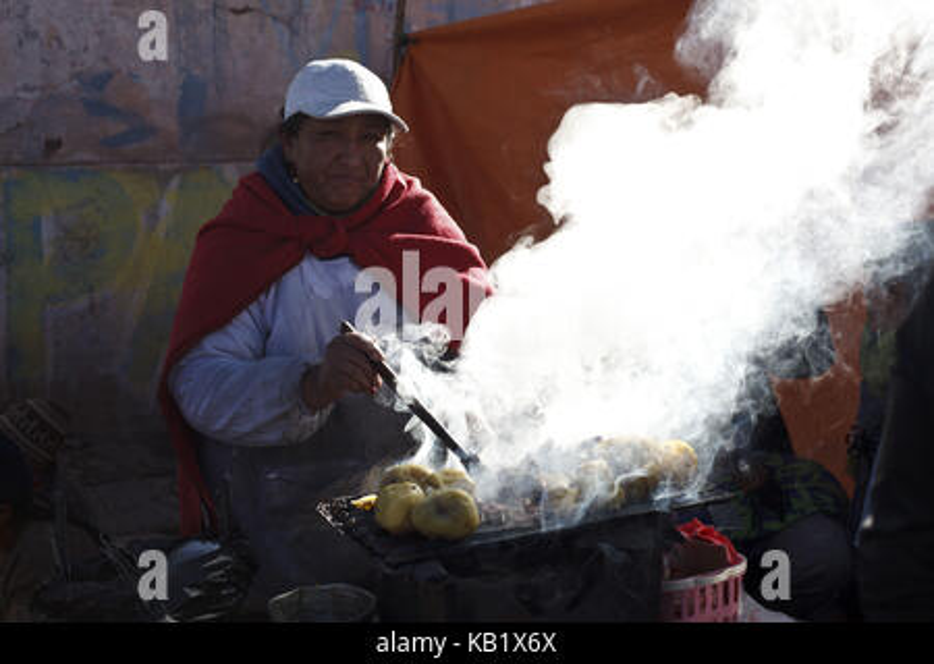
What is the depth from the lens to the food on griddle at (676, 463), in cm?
239.3
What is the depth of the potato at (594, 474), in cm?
232.4
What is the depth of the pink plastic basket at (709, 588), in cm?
223.4
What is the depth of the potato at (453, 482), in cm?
243.6
